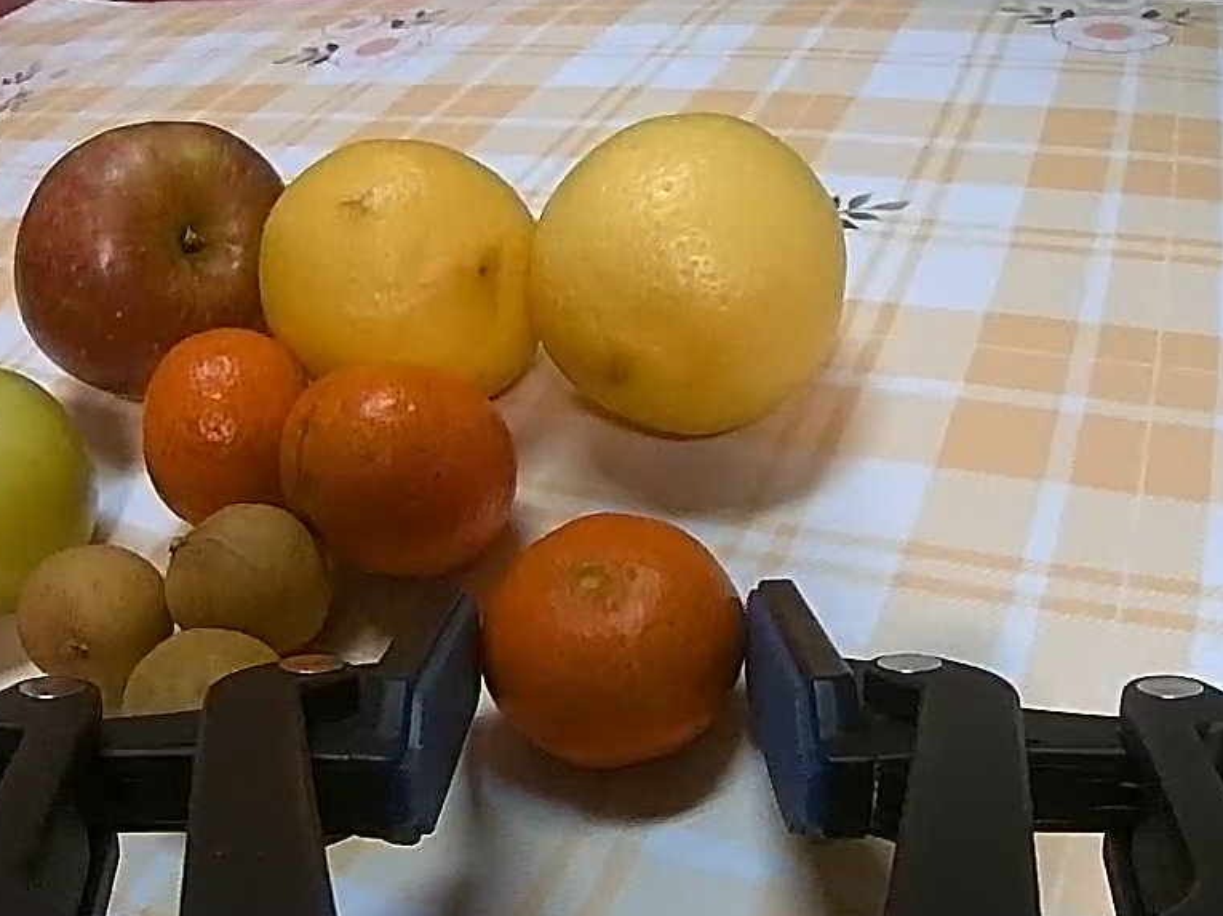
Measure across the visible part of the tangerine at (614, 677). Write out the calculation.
Real size ~ 3.3 cm
Edge pixels: (607, 513), (618, 768)
Size in the image = sqrt((618 - 607)**2 + (768 - 513)**2) = 255 px
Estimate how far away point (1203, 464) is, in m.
0.189
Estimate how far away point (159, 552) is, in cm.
22.1
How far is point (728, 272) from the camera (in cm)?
19.1
